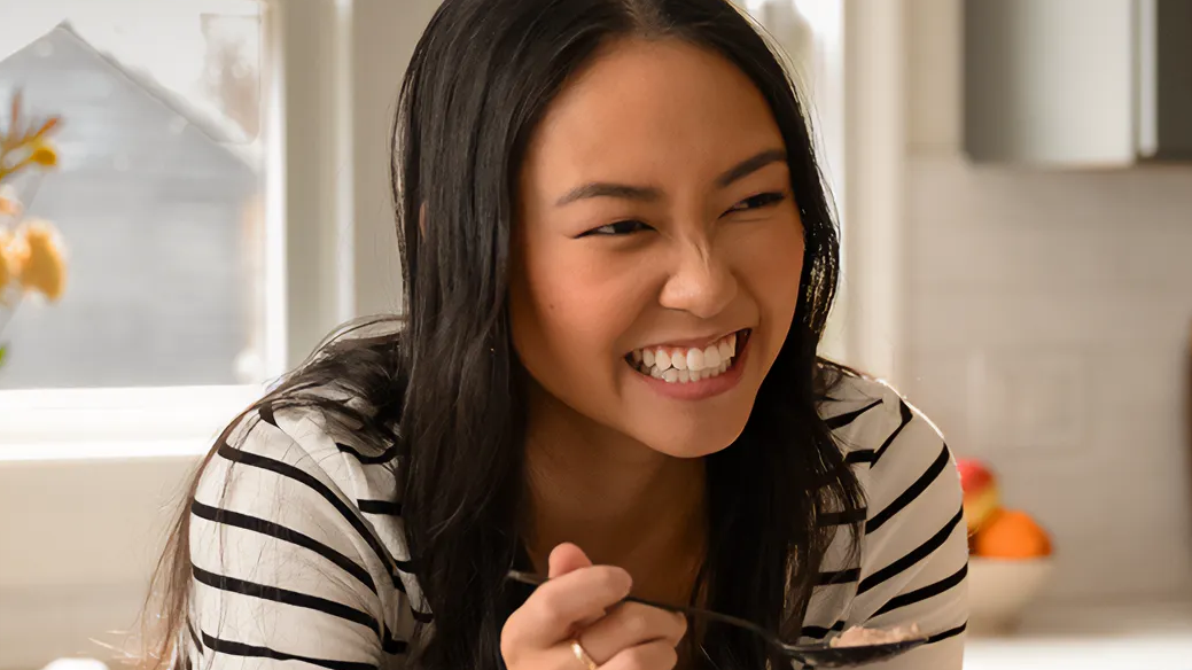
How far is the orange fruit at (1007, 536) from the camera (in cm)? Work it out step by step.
Edge pixels: (971, 539), (1051, 539)
Real size ≈ 11.2 cm
Size in the image = 1051 - 971 = 80 px
Focal length ≈ 2450 px
Distance from the camera = focal length × real size / size in the image = 2450 × 11.2 / 80 = 343.0 cm
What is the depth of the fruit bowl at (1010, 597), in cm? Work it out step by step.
Edge pixels: (967, 567), (1053, 567)
Real size ≈ 11.9 cm
Size in the image = 1053 - 967 = 86 px
Distance from the camera = focal length × real size / size in the image = 2450 × 11.9 / 86 = 339.0 cm
